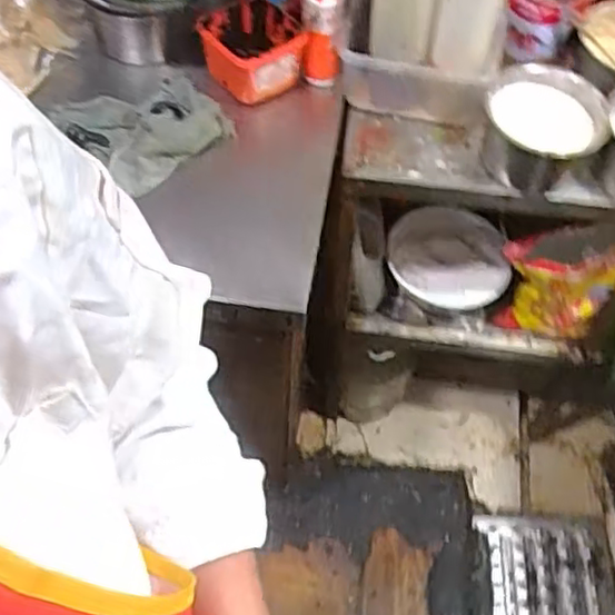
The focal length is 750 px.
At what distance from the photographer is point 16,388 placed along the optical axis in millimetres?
273

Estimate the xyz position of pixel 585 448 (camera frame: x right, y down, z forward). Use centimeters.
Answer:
(59.4, 30.1, 158.4)

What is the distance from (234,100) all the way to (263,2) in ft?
0.47

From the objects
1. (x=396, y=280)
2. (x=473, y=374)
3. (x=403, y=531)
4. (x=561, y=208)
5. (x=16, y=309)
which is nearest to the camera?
(x=16, y=309)

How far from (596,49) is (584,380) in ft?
2.61

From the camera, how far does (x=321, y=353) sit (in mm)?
1410

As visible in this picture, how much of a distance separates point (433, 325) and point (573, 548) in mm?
572

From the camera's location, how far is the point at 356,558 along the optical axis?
4.780 feet

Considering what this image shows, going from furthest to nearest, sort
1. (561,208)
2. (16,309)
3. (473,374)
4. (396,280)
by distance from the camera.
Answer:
(473,374) > (396,280) > (561,208) > (16,309)

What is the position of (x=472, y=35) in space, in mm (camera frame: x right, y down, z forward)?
(200, -332, 887)

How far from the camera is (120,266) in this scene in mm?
354

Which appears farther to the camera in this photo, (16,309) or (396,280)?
(396,280)

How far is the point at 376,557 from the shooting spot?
146.3 centimetres

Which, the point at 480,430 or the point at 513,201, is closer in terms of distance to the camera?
the point at 513,201

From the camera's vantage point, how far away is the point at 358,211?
3.759ft

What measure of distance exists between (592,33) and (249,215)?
1.839 feet

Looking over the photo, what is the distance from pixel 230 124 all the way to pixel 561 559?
3.537 ft

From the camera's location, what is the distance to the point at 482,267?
1272 mm

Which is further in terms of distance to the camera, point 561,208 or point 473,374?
point 473,374

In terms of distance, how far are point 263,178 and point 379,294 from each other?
0.40 m

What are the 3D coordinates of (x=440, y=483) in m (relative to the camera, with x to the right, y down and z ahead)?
(0.280, 0.367, 1.571)

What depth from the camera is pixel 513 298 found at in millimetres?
1243

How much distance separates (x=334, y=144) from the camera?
1.00 metres
